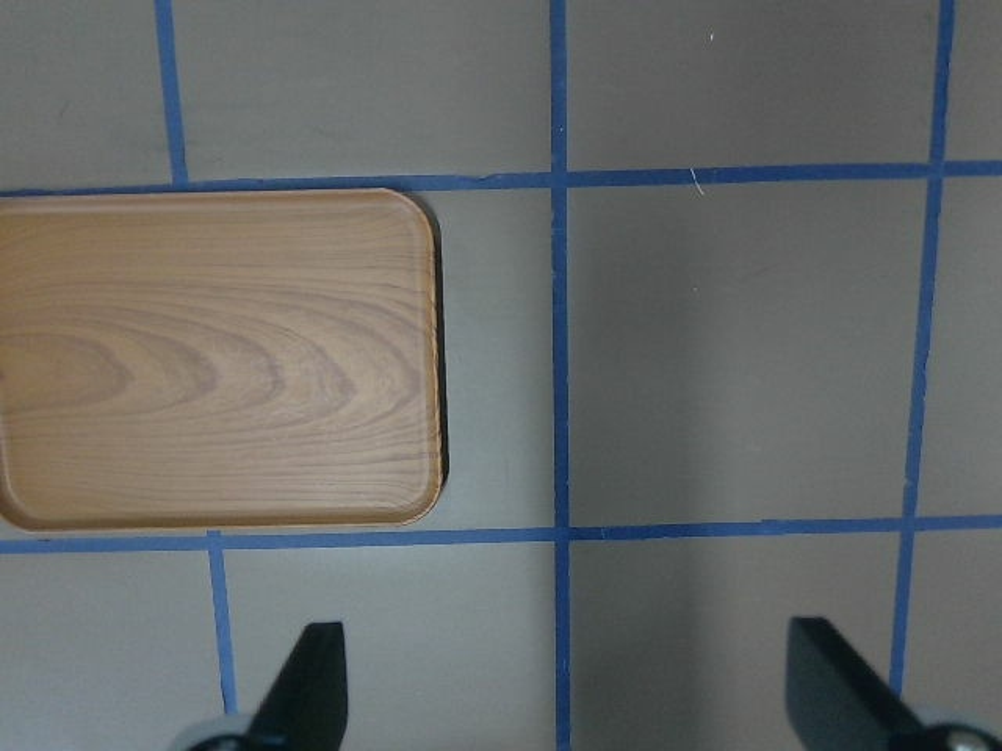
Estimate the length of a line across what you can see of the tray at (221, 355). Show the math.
Real size ≈ 22.2 cm
Edge pixels: (216, 195), (223, 525)
Size in the image = sqrt((223 - 216)^2 + (525 - 195)^2) = 330 px
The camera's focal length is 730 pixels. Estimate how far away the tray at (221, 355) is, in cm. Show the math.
Distance from the camera = focal length * real size / size in the image = 730 * 22.2 / 330 = 49.1 cm
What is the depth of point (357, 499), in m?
0.50
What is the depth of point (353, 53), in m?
0.45
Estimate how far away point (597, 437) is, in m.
0.49
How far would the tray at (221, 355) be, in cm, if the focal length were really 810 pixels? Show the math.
Distance from the camera = focal length * real size / size in the image = 810 * 22.2 / 330 = 54.5 cm
